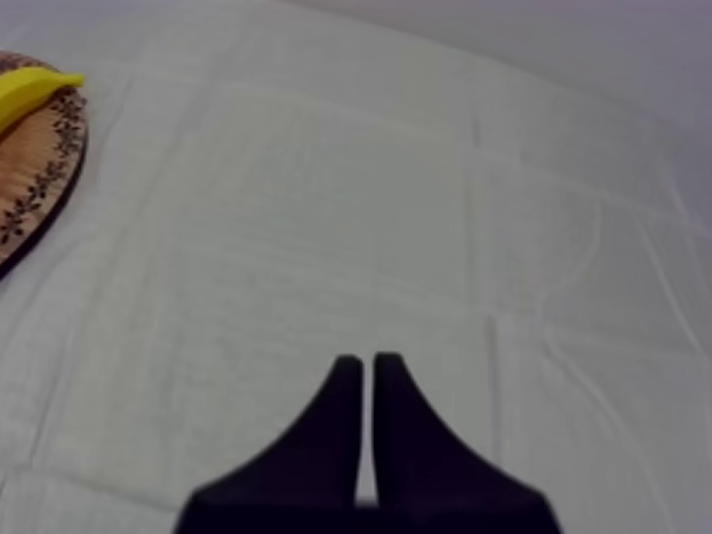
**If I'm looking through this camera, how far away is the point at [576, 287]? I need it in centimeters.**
38.4 cm.

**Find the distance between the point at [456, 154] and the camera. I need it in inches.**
18.0 in.

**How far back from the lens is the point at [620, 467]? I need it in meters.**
0.291 m.

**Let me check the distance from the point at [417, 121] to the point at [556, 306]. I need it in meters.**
0.209 m.

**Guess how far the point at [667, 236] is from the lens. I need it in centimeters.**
45.3 cm.

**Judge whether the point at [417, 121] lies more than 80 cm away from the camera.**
No.

